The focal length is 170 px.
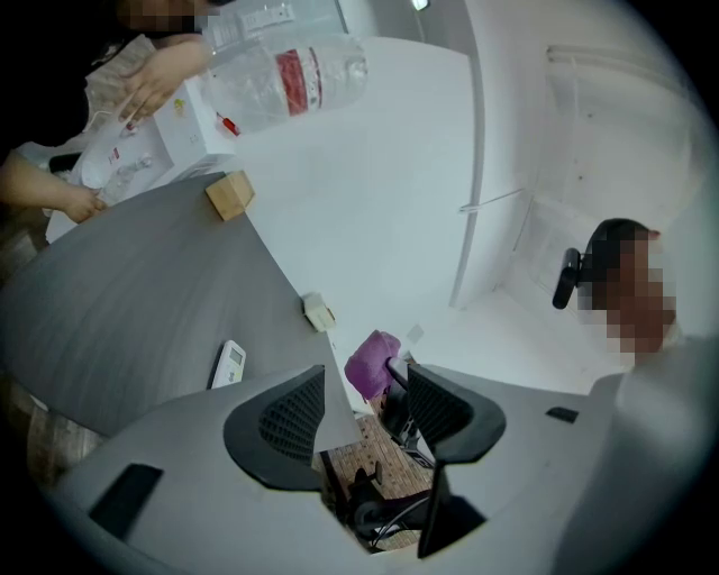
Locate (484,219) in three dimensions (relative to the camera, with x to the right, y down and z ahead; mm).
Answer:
(956, -514, 1105)

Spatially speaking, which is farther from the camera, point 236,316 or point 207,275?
point 236,316

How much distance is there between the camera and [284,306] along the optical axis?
2.227 feet

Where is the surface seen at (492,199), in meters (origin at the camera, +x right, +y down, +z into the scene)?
(0.983, -0.650, 1.010)

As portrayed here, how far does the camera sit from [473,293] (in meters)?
1.787

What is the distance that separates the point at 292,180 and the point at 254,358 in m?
0.662

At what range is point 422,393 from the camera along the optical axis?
75 millimetres

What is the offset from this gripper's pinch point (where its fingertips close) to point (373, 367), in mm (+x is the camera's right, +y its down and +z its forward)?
(9, 70, 127)

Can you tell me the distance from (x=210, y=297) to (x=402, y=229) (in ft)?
3.084

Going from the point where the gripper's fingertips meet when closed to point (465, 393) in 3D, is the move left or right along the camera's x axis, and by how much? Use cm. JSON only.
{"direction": "right", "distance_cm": 3.1}

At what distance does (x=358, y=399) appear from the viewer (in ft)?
3.797

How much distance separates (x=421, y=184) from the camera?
0.812 m

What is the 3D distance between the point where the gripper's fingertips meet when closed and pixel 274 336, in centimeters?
47.0

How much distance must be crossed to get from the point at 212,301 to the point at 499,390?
1.368 ft

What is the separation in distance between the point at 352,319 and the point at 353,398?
577 millimetres

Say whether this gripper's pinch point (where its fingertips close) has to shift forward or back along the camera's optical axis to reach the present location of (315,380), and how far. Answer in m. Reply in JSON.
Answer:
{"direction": "back", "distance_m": 0.031}

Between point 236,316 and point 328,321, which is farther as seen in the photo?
point 328,321

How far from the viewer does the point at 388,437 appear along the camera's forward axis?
4.319 feet

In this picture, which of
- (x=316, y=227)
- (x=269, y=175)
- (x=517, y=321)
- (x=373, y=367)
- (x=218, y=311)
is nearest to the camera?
(x=373, y=367)

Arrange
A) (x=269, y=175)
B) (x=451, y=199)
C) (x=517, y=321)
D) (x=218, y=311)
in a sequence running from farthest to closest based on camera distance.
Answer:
(x=517, y=321)
(x=451, y=199)
(x=269, y=175)
(x=218, y=311)

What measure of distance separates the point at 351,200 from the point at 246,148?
491 mm

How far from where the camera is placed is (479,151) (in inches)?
30.06

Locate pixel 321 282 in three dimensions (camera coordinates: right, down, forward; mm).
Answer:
(-237, -17, 978)

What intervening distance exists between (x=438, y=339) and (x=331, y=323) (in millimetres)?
1365

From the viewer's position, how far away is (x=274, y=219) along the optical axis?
2.209ft

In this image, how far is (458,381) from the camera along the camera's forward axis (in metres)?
0.060

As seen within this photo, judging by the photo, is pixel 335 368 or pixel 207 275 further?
pixel 335 368
